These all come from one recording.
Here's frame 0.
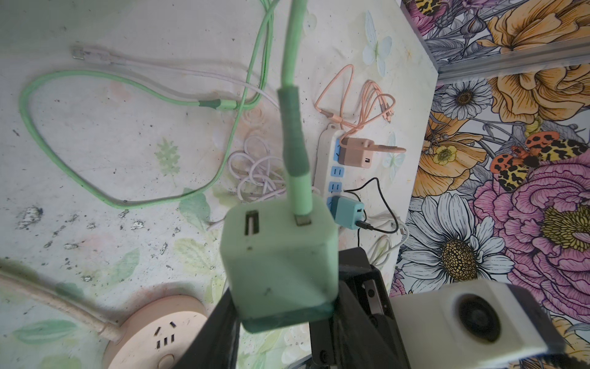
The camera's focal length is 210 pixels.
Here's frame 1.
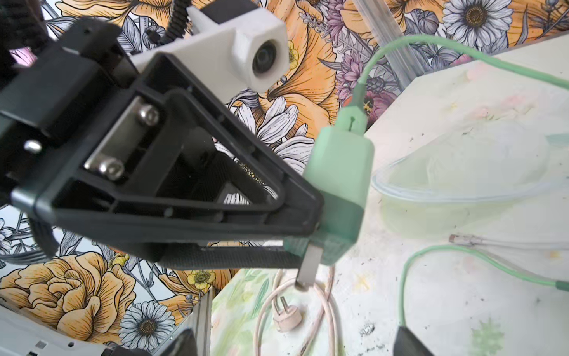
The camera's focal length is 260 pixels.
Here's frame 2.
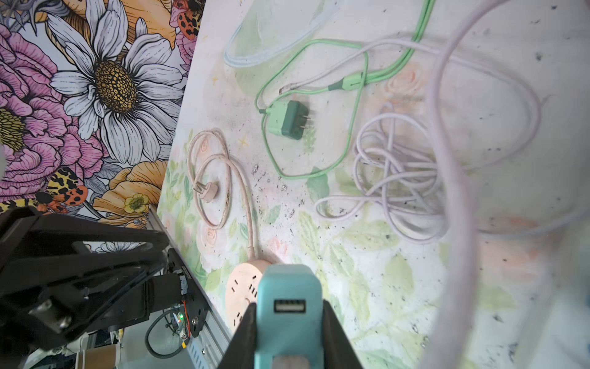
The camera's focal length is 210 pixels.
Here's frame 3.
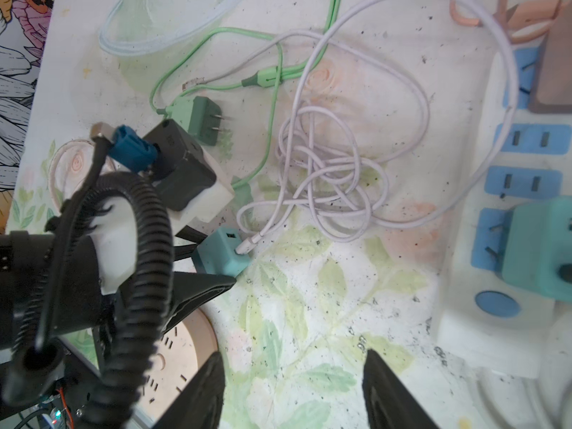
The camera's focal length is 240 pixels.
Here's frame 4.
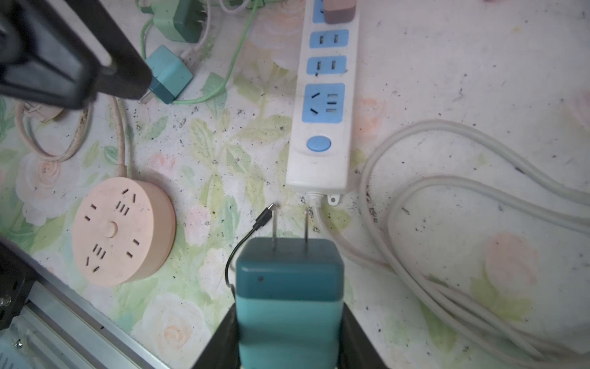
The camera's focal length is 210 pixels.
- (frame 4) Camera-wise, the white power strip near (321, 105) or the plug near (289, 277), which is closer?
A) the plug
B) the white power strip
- A)
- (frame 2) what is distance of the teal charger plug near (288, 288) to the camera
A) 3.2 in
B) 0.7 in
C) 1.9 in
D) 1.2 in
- A)
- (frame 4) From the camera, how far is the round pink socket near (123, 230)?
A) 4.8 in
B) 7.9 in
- B)
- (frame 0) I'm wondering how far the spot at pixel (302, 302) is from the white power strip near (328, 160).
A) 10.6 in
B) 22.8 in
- A)
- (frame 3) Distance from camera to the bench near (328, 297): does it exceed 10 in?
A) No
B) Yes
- A)
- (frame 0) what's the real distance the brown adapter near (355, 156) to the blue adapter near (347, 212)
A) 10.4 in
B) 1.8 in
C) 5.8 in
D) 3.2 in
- D)
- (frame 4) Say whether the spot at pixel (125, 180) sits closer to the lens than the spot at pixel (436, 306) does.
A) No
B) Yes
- A)
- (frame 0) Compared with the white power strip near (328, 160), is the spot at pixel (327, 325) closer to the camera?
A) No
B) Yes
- B)
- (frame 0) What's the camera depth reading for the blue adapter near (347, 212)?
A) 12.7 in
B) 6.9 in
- A)
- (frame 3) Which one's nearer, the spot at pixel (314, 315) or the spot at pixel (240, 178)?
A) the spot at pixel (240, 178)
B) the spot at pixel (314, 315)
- B)
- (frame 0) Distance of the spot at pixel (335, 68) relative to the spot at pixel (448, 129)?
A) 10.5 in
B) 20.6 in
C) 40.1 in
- B)
